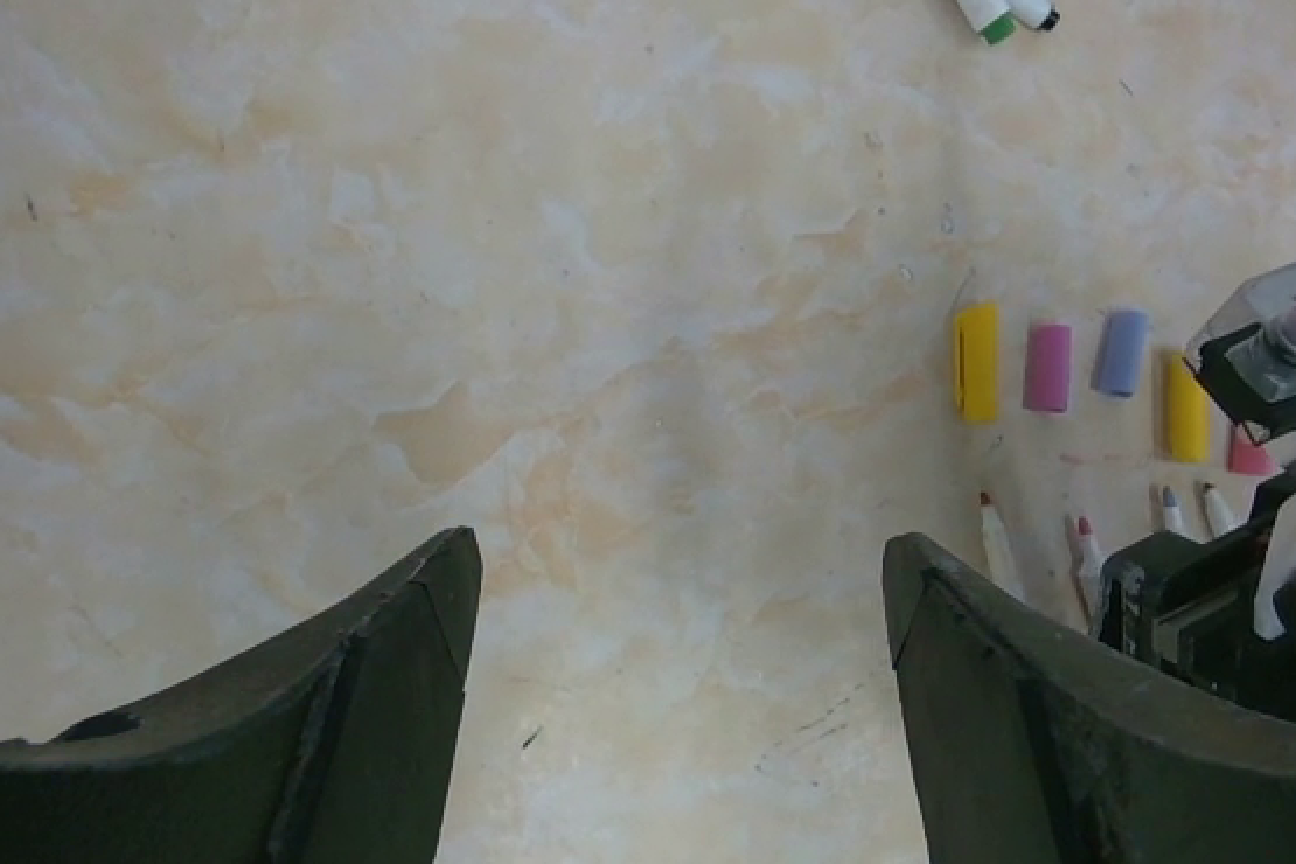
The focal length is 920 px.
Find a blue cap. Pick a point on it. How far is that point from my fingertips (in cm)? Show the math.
Where the fingertips would meet: at (685, 558), depth ≈ 14.9 cm
Blue cap: at (1126, 332), depth ≈ 32.7 cm
Forward = object depth - fingertip depth = 32.7 - 14.9 = 17.8 cm
Right of the fingertips ≈ 16.0 cm
Down from the fingertips ≈ -5.8 cm
Distance = √(forward² + right² + down²) = √(17.8² + 16.0² + (-5.8)²) = 24.6 cm
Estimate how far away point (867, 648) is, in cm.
31.3
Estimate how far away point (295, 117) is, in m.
0.279
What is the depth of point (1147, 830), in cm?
6.4
